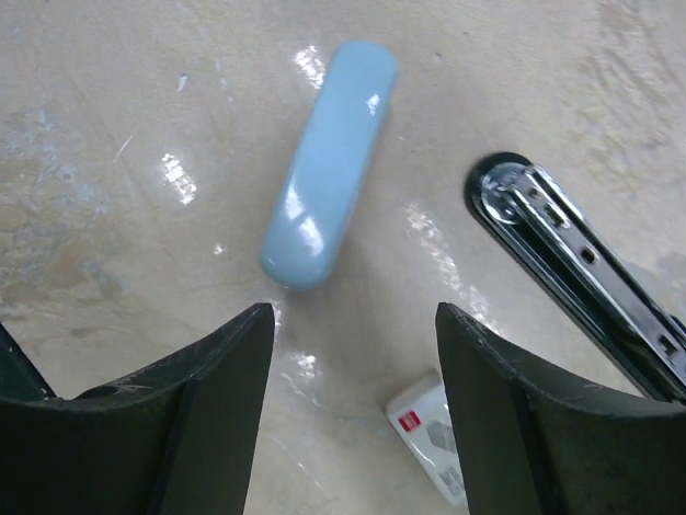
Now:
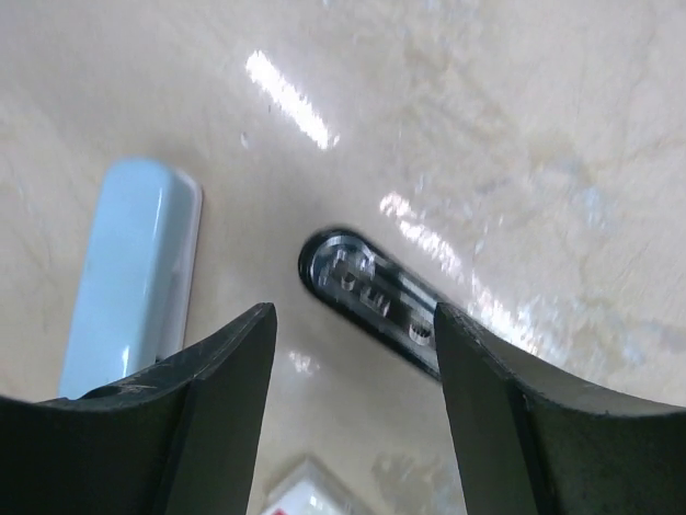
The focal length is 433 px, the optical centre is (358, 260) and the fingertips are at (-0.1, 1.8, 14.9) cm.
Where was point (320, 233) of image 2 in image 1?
[491, 156]
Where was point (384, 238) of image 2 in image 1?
[549, 172]
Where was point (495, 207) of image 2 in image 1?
[655, 164]
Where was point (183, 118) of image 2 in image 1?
[383, 26]
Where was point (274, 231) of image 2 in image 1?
[447, 146]
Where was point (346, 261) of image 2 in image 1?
[517, 185]
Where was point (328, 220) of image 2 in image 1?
[500, 144]
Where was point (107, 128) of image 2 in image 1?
[311, 22]
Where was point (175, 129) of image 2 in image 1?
[375, 36]
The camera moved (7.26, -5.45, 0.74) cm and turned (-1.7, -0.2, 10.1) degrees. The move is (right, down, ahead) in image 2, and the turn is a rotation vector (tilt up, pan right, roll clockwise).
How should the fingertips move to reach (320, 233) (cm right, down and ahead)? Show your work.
Same point in image 1: (491, 156)
Lens distortion: small
With the camera's turn undone = (491, 156) rotated by (1.7, 0.2, -10.1) degrees = (472, 120)
Shift in x = 472 − 320 = 152 px
Pixels from centre = 472 − 358 = 114 px
Depth = (focal length × move right − pixels from centre × move ahead) / shift = (433 × 7.26 − 114 × 0.74) / 152 = (3143.58 − 84.36) / 152 = 3059.22 / 152 = 20.1 cm
Right of the camera = (x − centre x) × depth / focal length = (320 − 358) × 20.1 / 433 = -1.8 cm
Down from the camera = (y − centre y) × depth / focal length = (233 − 260) × 20.1 / 433 = -1.3 cm
Offset = (right, down, depth) − fingertips = (-1.8, -1.3, 20.1) − (-0.1, 1.8, 14.9) = (-1.7, -3.1, 5.2) cm
Is that point where the fingertips would close? no
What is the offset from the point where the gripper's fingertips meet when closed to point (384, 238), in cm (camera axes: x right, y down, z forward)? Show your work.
Same point in image 1: (549, 172)
Lens distortion: small
With the camera's turn undone = (549, 172) rotated by (1.7, 0.2, -10.1) degrees = (533, 126)
Shift in x = 533 − 384 = 149 px
Pixels from centre = 533 − 358 = 175 px
Depth = (focal length × move right − pixels from centre × move ahead) / shift = (433 × 7.26 − 175 × 0.74) / 149 = (3143.58 − 129.5) / 149 = 3014.08 / 149 = 20.2 cm
Right of the camera = (x − centre x) × depth / focal length = (384 − 358) × 20.2 / 433 = 1.2 cm
Down from the camera = (y − centre y) × depth / focal length = (238 − 260) × 20.2 / 433 = -1.0 cm
Offset = (right, down, depth) − fingertips = (1.2, -1.0, 20.2) − (-0.1, 1.8, 14.9) = (1.3, -2.8, 5.3) cm
Is that point where the fingertips would close? no
